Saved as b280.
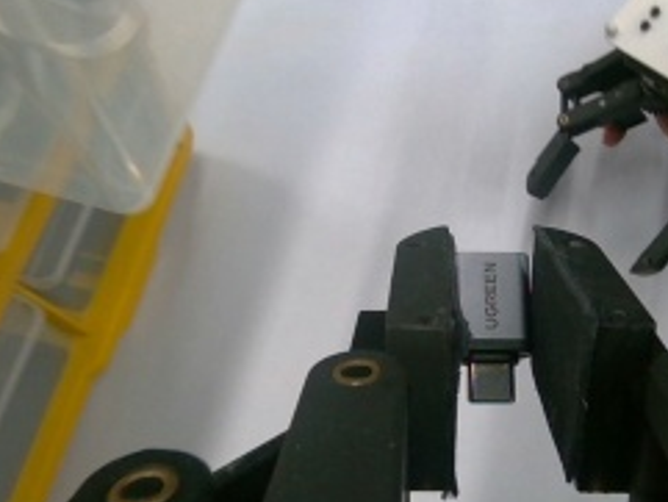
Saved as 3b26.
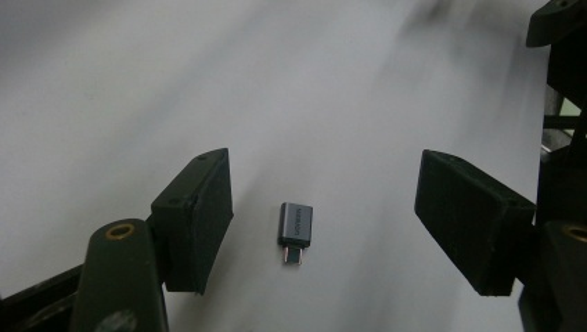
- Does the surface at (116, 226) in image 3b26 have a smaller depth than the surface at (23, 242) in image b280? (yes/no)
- yes
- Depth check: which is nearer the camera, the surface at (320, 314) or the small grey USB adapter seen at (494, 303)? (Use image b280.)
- the small grey USB adapter seen at (494, 303)
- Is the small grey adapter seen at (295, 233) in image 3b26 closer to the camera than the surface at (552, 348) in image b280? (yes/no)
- no
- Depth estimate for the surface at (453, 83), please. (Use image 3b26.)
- around 21.1 centimeters
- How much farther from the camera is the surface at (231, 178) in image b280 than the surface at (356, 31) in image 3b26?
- 19.9 centimeters
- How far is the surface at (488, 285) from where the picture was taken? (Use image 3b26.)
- around 7.3 centimeters
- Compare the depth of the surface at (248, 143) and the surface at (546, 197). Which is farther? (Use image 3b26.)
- the surface at (546, 197)
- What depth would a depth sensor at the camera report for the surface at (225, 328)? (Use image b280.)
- around 36.9 centimeters
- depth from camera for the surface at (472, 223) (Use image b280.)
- around 39.1 centimeters
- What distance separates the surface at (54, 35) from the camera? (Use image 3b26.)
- around 14.6 centimeters
